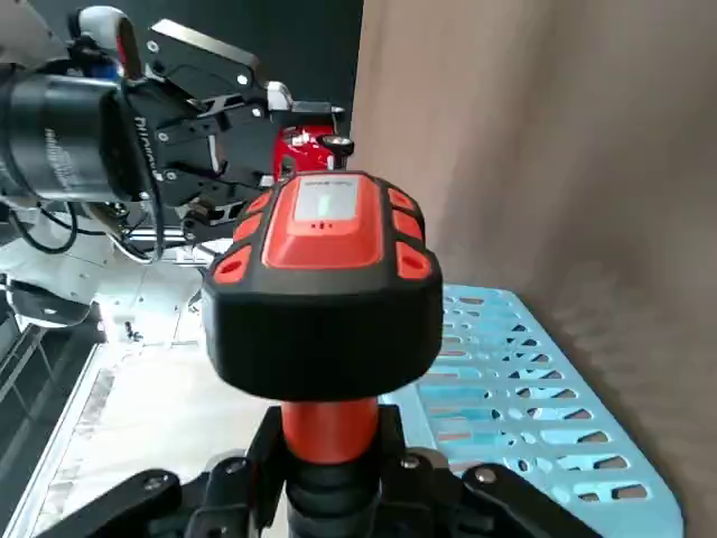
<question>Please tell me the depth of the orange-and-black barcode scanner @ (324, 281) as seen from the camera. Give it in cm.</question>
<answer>11.1 cm</answer>
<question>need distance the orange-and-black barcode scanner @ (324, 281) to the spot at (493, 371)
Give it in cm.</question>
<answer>26.1 cm</answer>
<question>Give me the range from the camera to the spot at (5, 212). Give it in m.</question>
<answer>0.357 m</answer>
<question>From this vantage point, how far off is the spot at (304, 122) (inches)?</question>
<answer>11.4 in</answer>
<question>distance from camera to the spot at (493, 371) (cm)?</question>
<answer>33.4 cm</answer>
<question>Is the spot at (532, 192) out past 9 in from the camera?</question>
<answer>Yes</answer>
